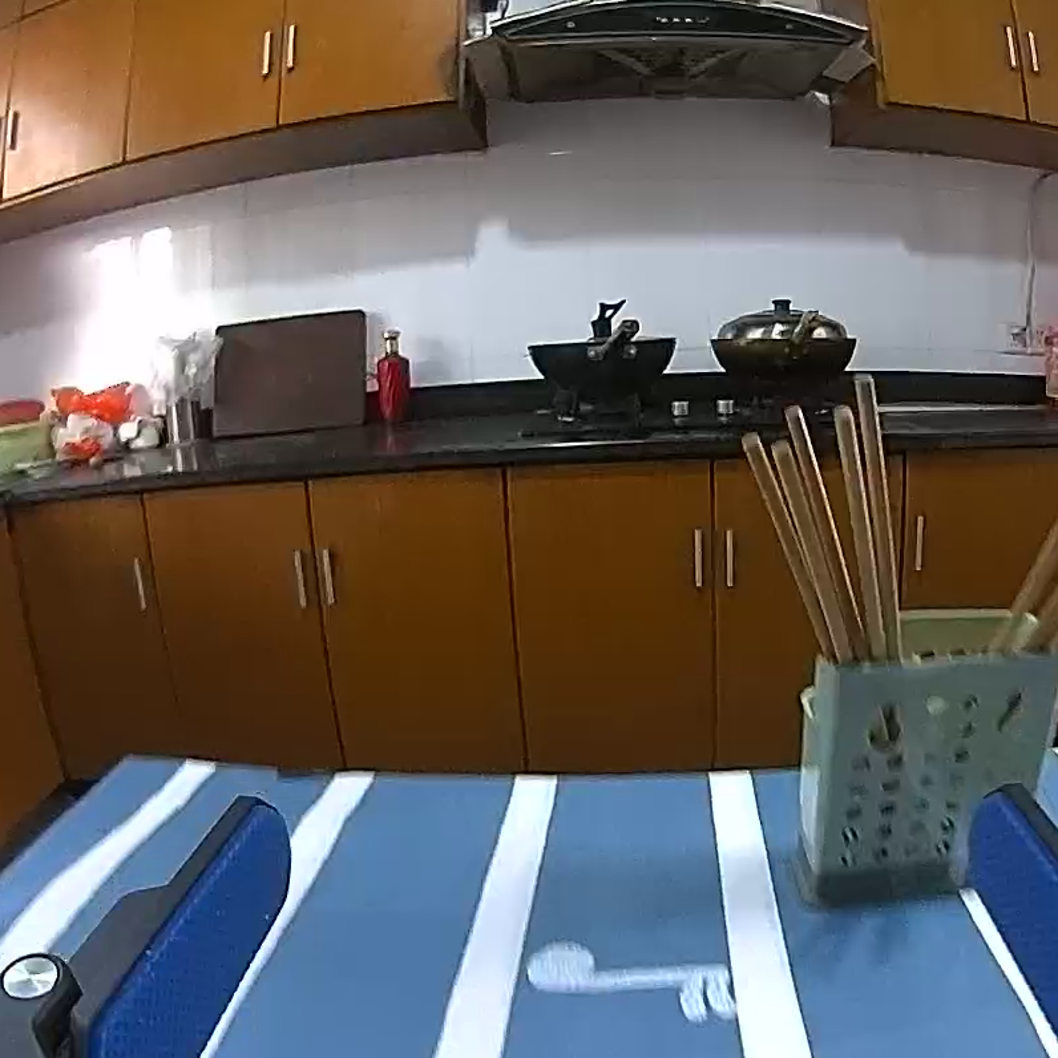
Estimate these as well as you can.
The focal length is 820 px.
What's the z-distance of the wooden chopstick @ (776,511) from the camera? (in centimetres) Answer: 33.2 cm.
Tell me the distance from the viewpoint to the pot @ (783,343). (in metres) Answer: 1.639 m.
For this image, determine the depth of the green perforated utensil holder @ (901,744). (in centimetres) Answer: 37.6 cm.
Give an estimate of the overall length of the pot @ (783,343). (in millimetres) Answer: 301 mm.
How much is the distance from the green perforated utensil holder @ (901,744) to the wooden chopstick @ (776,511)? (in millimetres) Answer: 138 mm.
